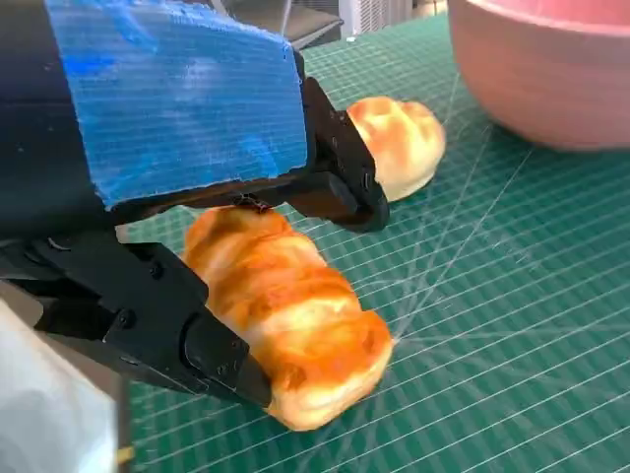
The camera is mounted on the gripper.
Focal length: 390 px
I want to know how far pixel (x=419, y=101) is from the bun near (x=399, y=143).
A: 12.8 centimetres B: 6.3 centimetres
=> A
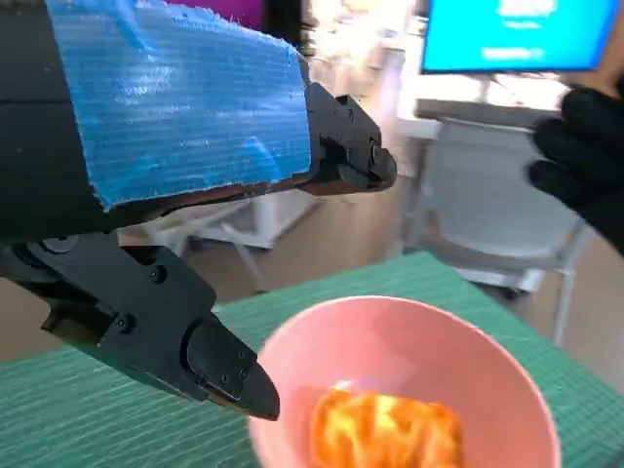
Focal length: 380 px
I want to know how far the bowl near (x=457, y=340) is from the bread near (x=386, y=434).
A: 18.8 centimetres B: 10.1 centimetres C: 35.1 centimetres
=> B
